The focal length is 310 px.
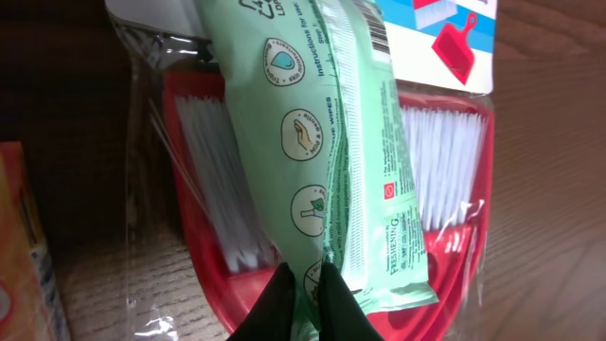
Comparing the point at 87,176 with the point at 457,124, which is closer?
the point at 87,176

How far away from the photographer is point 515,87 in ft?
0.685

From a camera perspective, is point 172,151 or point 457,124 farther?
point 457,124

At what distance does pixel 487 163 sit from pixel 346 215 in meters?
0.127

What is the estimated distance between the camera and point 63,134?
92mm

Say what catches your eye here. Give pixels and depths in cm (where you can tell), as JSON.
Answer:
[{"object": "pale green wipes packet", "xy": [322, 142], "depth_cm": 8.2}, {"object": "orange box", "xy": [23, 247]}]

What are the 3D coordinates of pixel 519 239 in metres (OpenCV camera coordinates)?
(0.165, 0.053, 0.236)

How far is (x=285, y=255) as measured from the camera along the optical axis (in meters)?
0.080

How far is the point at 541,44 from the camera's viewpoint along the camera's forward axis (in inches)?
8.66

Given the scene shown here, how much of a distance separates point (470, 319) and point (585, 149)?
196 millimetres

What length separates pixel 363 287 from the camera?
0.096 metres

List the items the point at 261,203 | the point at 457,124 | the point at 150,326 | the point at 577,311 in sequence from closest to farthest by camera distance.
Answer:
1. the point at 261,203
2. the point at 150,326
3. the point at 457,124
4. the point at 577,311

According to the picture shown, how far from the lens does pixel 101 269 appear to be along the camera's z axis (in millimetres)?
100

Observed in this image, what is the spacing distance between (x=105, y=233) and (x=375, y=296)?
0.299 ft

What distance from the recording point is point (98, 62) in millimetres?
94

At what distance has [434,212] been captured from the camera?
0.155 m

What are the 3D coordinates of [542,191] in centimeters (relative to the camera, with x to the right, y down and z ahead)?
(18.8, 1.7, 24.2)

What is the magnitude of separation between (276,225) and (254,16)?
0.185ft
